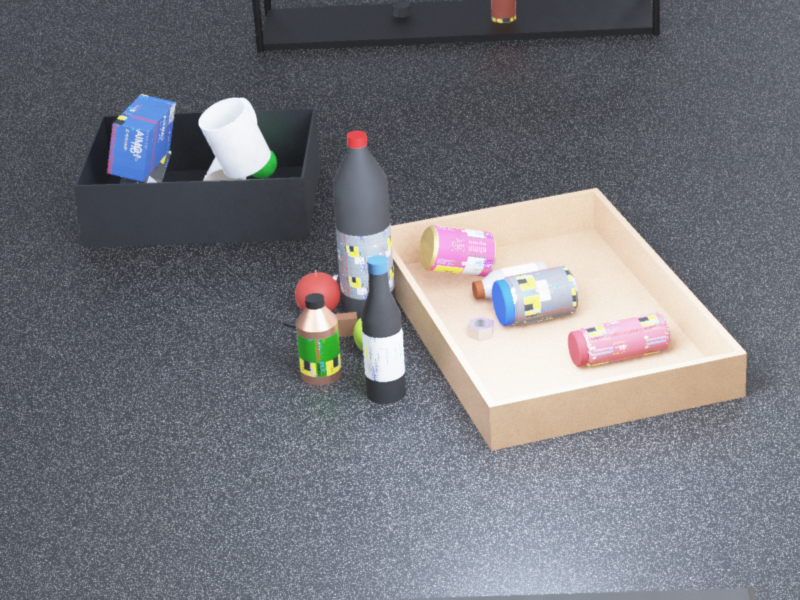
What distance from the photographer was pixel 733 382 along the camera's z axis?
2990 mm

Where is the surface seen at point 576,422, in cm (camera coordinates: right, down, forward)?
(25.7, 17.9, 294.0)

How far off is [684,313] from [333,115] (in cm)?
109.0

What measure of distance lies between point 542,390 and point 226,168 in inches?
32.52

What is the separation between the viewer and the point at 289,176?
375.5 centimetres

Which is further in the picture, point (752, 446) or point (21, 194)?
point (21, 194)

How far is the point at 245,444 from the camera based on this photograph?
9.744ft

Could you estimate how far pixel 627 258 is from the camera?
336.4 centimetres

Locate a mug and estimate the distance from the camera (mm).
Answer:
(235, 137), 3521 mm

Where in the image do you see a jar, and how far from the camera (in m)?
(535, 296), 3.180 m

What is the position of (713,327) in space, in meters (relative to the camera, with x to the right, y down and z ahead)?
(0.474, 0.042, 3.051)

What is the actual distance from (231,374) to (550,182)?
2.707 feet

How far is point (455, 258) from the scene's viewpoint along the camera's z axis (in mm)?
3249

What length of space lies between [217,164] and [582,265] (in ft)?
2.327

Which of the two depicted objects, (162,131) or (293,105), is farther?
(293,105)

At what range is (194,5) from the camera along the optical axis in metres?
4.578

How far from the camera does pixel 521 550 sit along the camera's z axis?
106.48 inches

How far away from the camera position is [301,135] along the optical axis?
375.9cm

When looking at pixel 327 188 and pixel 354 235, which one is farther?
pixel 327 188
